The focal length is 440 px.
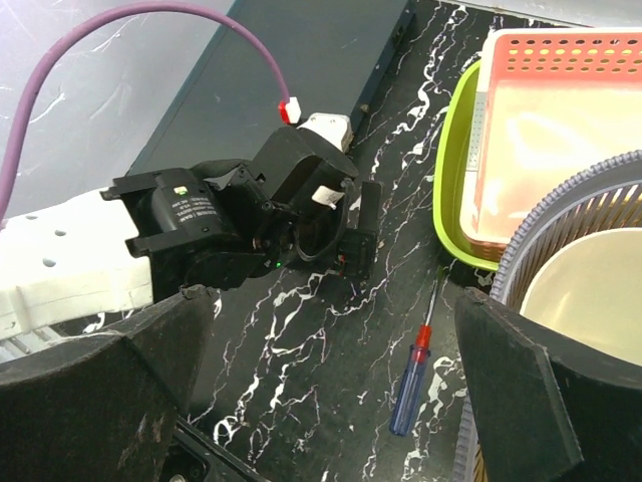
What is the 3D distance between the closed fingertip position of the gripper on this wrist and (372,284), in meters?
0.391

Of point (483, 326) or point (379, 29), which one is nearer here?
point (483, 326)

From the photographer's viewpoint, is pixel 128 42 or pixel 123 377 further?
pixel 128 42

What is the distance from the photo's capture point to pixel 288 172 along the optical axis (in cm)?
30.3

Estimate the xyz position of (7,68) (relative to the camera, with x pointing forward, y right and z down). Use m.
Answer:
(0.551, -0.377, -0.207)

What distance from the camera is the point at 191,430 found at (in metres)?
0.533

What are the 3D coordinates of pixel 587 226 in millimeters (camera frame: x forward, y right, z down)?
(187, 120, -7)

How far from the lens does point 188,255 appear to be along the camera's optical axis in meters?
0.278

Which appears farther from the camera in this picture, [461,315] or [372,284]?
[372,284]

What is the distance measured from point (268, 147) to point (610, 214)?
0.718 ft

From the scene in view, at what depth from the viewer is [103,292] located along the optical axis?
0.255 meters

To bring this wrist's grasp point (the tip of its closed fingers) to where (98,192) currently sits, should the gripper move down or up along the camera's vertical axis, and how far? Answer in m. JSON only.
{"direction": "up", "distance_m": 0.049}

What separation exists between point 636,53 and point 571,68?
5.8cm

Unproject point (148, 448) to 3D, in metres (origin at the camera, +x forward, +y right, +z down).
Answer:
(0.107, -0.041, 0.050)

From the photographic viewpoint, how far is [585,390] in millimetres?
65

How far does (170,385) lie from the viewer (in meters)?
0.118

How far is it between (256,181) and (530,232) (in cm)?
20.1

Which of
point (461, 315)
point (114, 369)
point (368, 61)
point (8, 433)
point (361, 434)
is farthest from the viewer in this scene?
point (368, 61)

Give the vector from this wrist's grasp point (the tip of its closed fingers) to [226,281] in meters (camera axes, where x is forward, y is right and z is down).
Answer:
(0.164, -0.070, 0.010)

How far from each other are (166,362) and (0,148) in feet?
1.984

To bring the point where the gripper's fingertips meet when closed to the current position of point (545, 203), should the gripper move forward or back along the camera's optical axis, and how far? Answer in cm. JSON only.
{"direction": "forward", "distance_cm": 1.9}

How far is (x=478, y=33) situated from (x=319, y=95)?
255 mm

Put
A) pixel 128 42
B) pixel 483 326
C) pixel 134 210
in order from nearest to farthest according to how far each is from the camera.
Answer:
pixel 483 326
pixel 134 210
pixel 128 42

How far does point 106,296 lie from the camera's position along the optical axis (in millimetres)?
258

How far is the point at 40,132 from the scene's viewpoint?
60.8 centimetres

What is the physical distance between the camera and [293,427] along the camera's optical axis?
1.647 ft

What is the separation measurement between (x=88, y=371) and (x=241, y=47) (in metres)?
0.690
